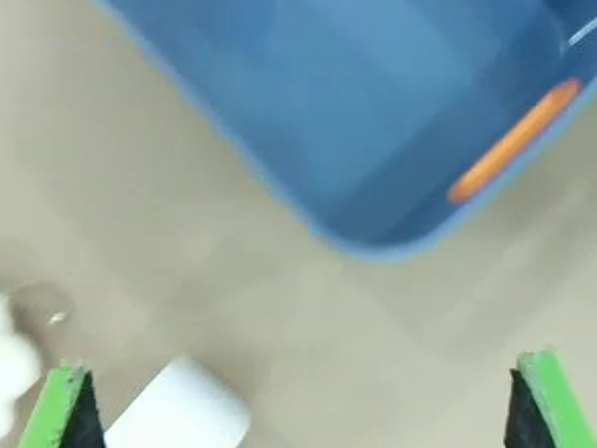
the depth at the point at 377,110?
38.8 cm
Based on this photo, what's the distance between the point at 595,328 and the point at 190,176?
24.1 cm
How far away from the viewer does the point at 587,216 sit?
39.5 cm
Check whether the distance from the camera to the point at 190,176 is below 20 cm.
no
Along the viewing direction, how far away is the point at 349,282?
39.0 cm
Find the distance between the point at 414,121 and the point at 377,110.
2.0 cm
